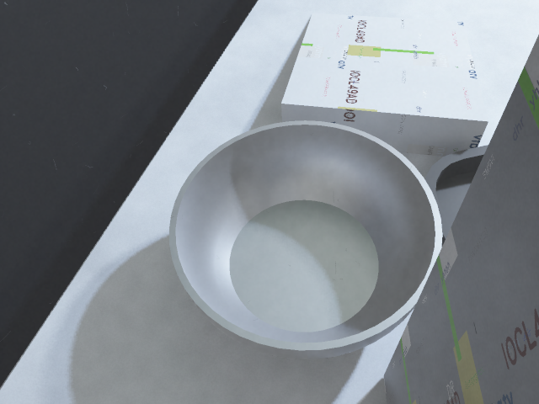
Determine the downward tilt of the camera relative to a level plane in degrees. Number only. 54
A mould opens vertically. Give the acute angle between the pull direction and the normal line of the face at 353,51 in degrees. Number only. 13
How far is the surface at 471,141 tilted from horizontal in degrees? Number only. 90
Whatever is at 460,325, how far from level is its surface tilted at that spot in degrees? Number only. 90
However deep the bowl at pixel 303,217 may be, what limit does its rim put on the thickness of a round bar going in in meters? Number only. 0.124
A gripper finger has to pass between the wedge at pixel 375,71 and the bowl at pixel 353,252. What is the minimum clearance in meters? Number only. 0.029
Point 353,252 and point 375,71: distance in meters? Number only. 0.137
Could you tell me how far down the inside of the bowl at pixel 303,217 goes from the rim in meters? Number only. 0.043
